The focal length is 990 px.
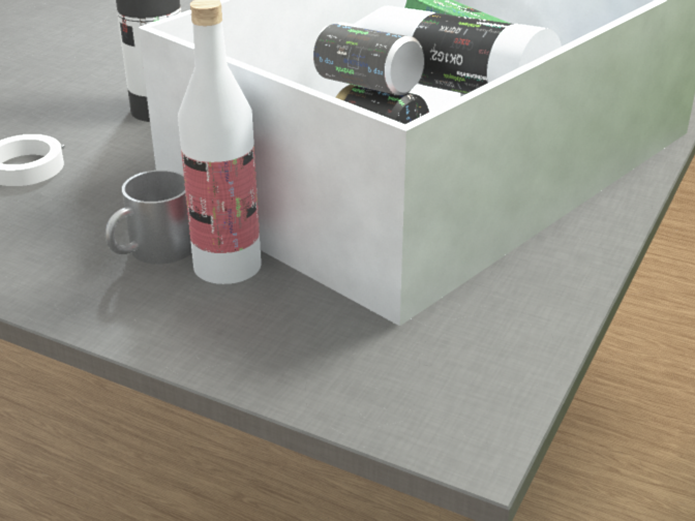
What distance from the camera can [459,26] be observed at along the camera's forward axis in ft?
3.774

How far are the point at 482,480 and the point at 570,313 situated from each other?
262 millimetres

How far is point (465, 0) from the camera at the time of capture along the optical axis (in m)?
1.535

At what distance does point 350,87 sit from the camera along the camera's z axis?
118.3 centimetres

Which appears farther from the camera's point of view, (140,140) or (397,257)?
(140,140)

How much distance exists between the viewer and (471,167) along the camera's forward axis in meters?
1.001

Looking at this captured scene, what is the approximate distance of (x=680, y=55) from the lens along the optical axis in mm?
1266

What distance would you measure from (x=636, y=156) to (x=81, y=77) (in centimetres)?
85.6

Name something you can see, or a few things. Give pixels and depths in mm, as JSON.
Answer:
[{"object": "bottle", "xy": [218, 158], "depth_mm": 995}, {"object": "mug", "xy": [153, 220], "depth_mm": 1081}, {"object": "can", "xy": [368, 58], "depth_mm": 1112}]

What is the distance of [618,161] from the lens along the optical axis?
1254 mm

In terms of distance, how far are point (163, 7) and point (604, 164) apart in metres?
0.618

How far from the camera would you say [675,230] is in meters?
2.836

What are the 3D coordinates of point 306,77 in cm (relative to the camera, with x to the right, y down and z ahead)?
(-5.6, -25.1, 135.2)

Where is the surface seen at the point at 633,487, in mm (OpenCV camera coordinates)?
(573, 455, 2016)

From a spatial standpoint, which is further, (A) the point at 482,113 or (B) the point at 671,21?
(B) the point at 671,21

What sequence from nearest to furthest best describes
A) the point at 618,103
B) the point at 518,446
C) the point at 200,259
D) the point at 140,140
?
the point at 518,446, the point at 200,259, the point at 618,103, the point at 140,140

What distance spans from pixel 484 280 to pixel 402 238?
16.4cm

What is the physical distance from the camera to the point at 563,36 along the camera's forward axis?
1442 mm
